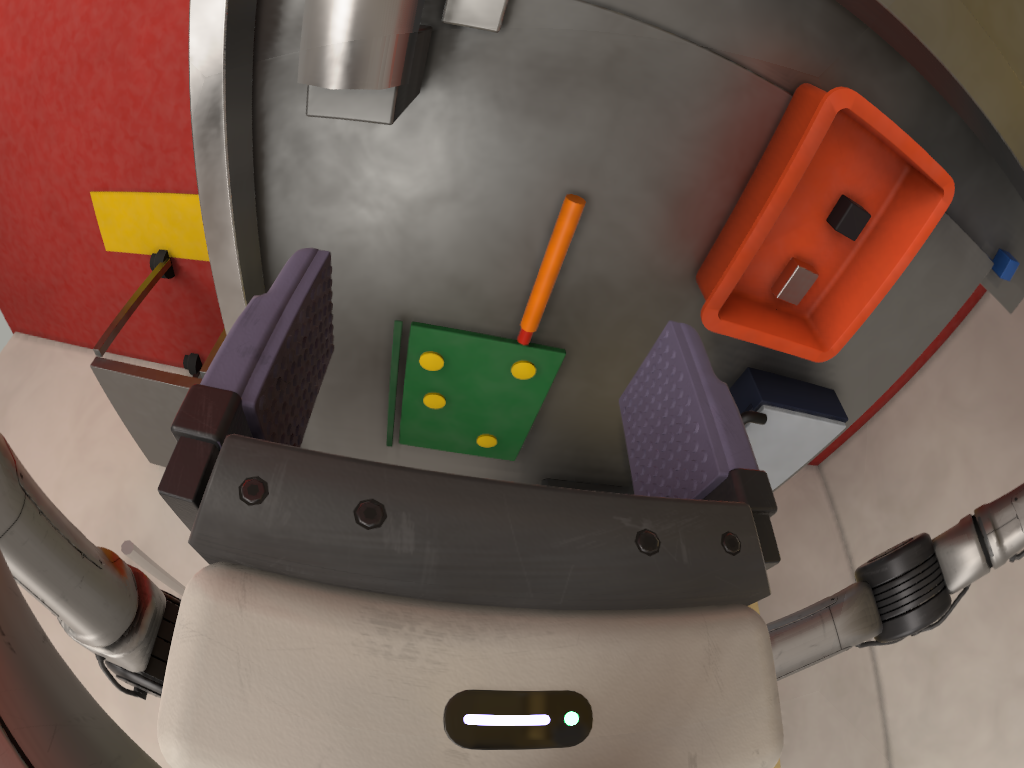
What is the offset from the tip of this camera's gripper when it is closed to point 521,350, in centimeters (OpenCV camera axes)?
(1.4, -1.7, 29.8)

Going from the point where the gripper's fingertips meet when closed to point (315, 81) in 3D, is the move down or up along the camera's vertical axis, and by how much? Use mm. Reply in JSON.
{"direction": "up", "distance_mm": 124}

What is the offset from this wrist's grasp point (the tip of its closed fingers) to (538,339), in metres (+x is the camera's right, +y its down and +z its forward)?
(0.030, -0.028, 0.299)

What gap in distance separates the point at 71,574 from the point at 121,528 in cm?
155.5

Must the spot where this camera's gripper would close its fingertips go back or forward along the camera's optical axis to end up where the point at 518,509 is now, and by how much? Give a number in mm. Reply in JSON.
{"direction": "back", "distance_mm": 64}

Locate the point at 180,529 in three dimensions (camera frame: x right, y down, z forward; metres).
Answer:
(-1.187, 0.521, 1.264)

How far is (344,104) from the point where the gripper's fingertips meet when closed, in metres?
0.17

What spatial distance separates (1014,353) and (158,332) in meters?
3.73

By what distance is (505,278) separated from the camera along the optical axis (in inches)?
14.81

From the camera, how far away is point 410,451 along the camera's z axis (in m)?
0.58

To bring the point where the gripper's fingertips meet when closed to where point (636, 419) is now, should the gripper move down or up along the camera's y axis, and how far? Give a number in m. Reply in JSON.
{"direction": "down", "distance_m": 0.026}

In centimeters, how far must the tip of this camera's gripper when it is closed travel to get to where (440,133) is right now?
22.4

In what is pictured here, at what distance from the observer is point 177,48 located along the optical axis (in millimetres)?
743

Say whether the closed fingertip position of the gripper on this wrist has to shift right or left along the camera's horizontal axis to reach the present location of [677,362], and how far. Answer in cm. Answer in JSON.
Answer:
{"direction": "right", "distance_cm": 5.0}

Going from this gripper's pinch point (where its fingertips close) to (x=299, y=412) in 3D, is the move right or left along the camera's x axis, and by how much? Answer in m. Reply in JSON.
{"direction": "left", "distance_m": 0.048}

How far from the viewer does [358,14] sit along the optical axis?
0.14 m

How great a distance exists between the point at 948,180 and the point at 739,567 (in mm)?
386

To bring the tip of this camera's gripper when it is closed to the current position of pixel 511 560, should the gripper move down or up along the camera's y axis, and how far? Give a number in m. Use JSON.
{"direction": "down", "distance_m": 0.040}

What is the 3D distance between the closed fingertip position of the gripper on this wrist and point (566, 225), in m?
0.22

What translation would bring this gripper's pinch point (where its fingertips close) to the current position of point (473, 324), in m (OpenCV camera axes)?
(-0.030, -0.040, 0.285)
